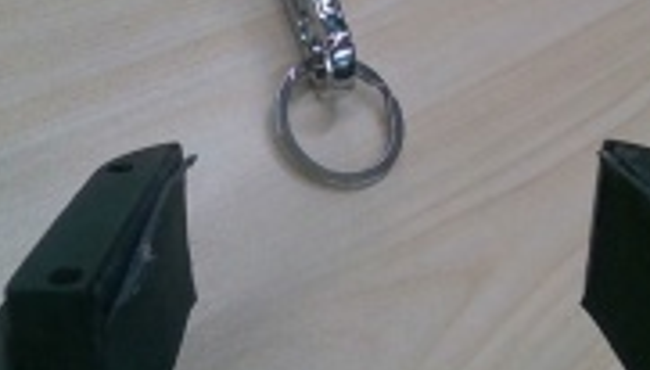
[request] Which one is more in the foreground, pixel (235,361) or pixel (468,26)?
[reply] pixel (235,361)
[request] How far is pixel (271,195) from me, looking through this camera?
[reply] 16.1 cm
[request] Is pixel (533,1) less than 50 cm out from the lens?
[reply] yes
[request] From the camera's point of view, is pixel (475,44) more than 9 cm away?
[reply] yes
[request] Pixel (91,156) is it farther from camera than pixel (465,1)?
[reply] no
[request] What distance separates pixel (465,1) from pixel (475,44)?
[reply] 1.4 cm
